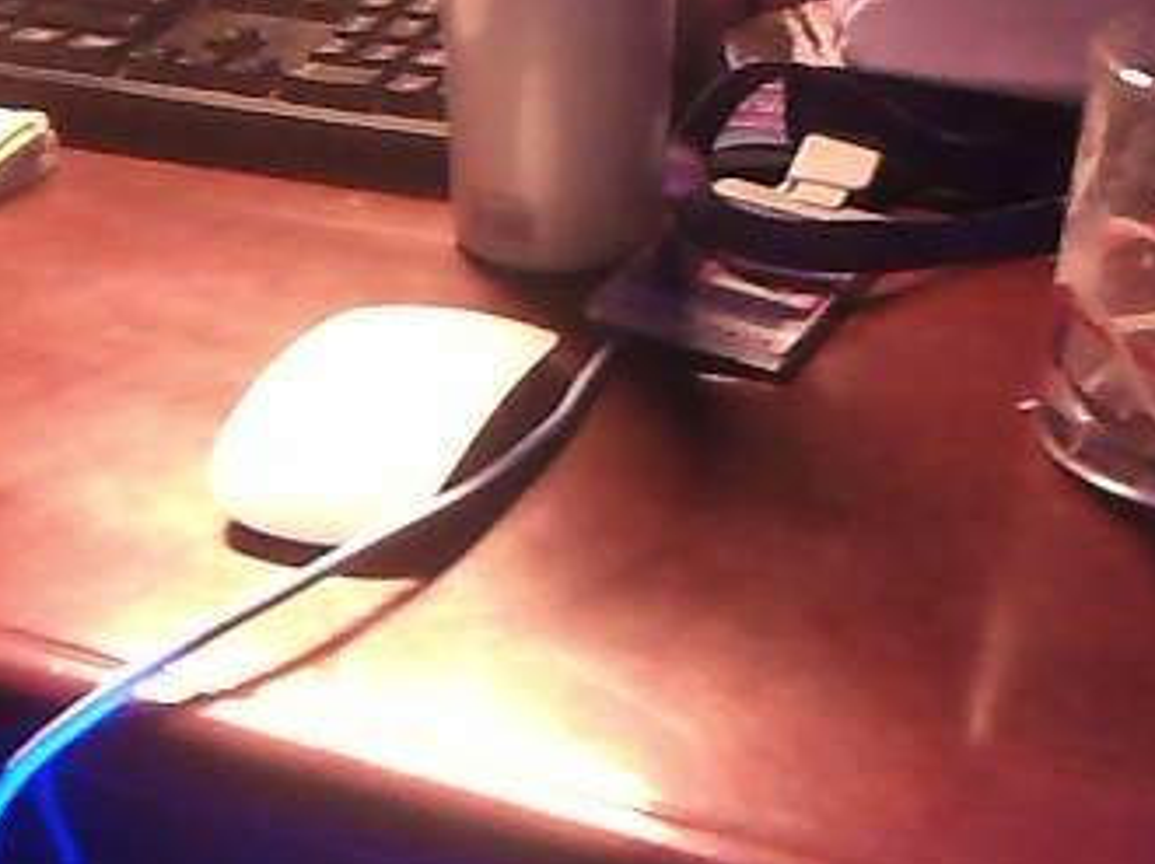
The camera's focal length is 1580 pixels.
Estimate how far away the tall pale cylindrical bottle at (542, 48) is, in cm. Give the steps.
True span ~ 6.4 cm
Edge pixels: (446, 48), (673, 48)
Span in the image = 673 - 446 = 227 px
Distance = focal length * true span / span in the image = 1580 * 6.4 / 227 = 44.5 cm
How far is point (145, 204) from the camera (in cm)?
51.8
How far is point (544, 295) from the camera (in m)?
0.458
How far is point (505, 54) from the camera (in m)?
0.437
